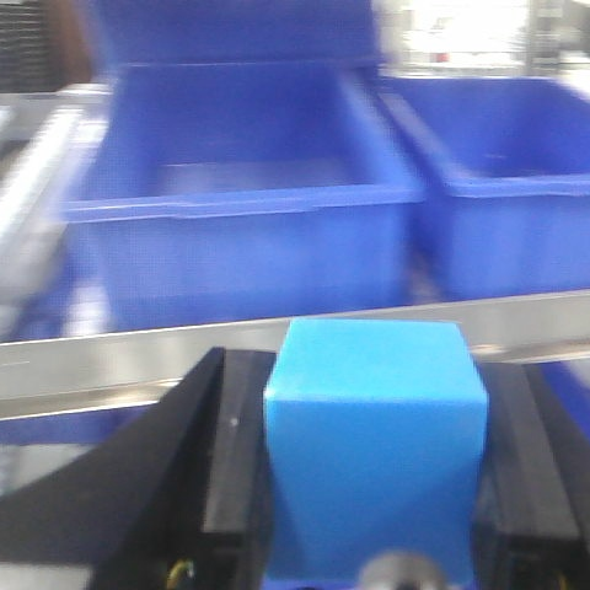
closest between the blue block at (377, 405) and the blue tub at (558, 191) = blue block
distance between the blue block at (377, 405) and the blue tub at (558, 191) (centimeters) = 63.1
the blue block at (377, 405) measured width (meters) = 0.034
